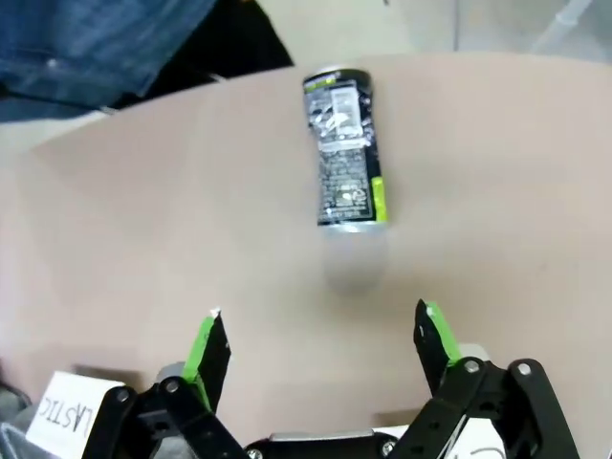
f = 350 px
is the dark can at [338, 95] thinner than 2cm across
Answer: No.
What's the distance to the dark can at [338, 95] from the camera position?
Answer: I'd say 0.214m.
